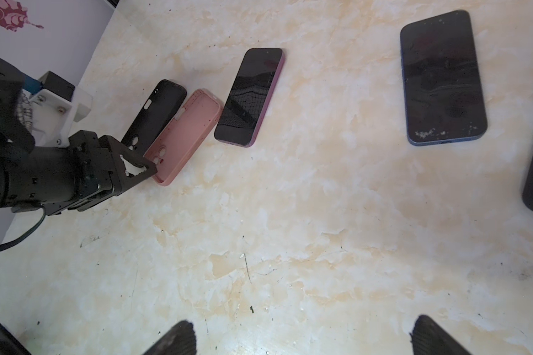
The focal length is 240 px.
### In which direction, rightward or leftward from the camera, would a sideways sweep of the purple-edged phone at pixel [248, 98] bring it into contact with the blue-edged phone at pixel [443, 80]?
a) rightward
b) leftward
a)

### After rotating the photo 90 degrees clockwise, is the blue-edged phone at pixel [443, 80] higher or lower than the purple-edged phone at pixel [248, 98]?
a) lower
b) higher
a)

